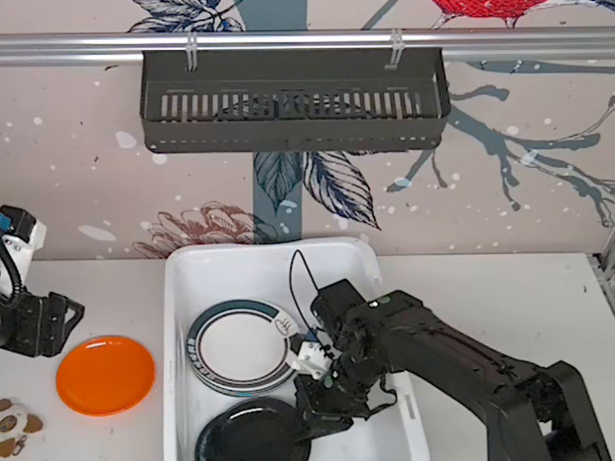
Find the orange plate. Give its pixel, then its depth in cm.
(109, 378), 105.7 cm
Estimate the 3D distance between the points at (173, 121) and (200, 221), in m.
0.29
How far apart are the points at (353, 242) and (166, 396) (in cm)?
39.1
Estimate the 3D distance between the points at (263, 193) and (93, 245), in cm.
32.5
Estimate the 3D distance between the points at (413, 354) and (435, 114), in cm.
39.7
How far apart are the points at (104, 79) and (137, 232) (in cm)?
30.2
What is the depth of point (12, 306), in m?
0.67
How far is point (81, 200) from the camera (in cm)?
118.0
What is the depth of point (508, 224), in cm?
122.3
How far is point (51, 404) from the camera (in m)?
1.05
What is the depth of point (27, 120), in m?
1.07
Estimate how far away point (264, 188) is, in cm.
116.9
